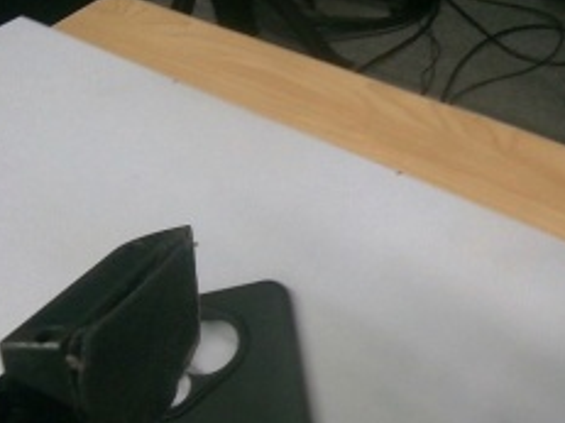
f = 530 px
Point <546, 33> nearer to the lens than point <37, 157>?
No.
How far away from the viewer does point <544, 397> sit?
The camera is 0.224 m from point <544, 397>.
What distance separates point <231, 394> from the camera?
Its depth is about 0.244 m.
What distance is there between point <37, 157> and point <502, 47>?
I get 1.370 m.
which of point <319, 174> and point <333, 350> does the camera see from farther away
That's point <319, 174>.
